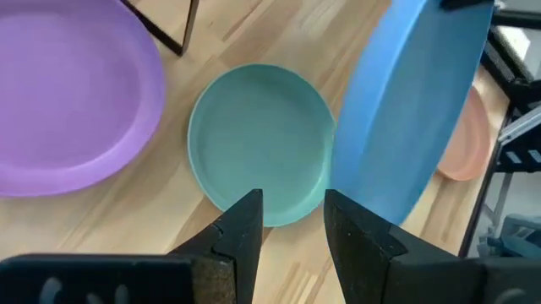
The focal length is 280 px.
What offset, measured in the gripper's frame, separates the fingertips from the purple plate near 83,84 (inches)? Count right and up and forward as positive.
(-7.4, +1.2, +6.5)
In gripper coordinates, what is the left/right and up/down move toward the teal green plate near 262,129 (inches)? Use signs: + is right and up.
(-0.9, -1.1)
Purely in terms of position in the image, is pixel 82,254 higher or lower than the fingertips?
lower
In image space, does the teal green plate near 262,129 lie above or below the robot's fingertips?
above
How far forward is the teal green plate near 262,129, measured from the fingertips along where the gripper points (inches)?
8.7
